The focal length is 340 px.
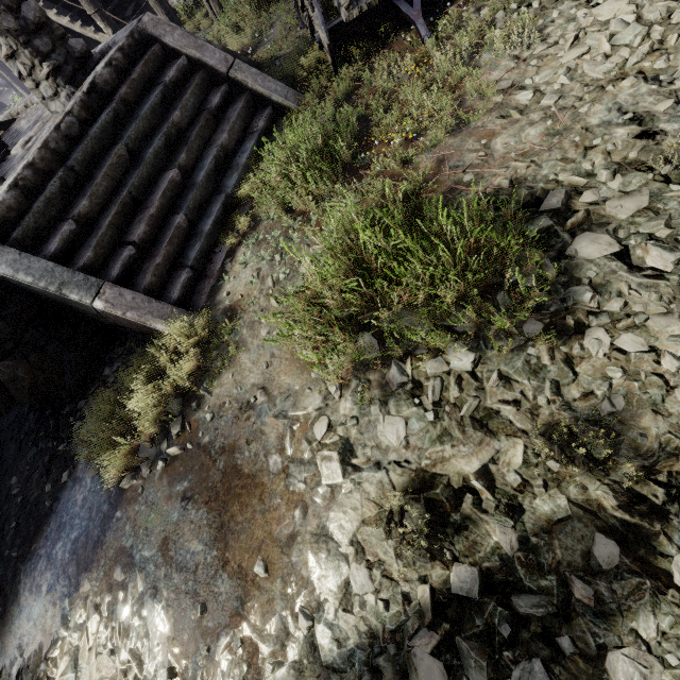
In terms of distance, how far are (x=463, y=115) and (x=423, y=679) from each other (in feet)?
14.3

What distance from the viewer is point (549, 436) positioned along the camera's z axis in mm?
1932

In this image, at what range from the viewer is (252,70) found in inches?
188

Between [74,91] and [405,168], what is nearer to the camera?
[405,168]

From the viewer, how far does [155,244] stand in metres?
4.02

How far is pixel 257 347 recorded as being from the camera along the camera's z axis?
3.24m

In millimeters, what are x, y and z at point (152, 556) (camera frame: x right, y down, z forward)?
(-1519, 1751, 2754)

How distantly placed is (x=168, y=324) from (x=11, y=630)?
3066 mm

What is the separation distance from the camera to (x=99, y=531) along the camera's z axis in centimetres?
312

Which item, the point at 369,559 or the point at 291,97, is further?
the point at 291,97

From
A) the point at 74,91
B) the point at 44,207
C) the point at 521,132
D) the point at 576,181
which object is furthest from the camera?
the point at 74,91

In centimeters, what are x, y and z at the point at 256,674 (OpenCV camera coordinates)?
(-51, 203, 206)

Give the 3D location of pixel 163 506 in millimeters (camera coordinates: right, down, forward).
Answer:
(-1521, 1430, 2924)

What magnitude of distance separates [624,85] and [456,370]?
106 inches

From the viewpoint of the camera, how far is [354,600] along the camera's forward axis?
2.00m

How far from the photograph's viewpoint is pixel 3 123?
649 centimetres

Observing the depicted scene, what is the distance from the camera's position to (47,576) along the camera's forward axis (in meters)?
3.16

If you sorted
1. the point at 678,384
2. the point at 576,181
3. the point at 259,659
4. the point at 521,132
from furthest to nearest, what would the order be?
the point at 521,132 > the point at 576,181 > the point at 259,659 > the point at 678,384

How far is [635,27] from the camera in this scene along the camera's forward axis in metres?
2.82

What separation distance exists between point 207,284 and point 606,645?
4.21 meters

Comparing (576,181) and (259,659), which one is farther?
(576,181)

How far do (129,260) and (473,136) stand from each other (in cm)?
380

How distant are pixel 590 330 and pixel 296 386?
2.09 m
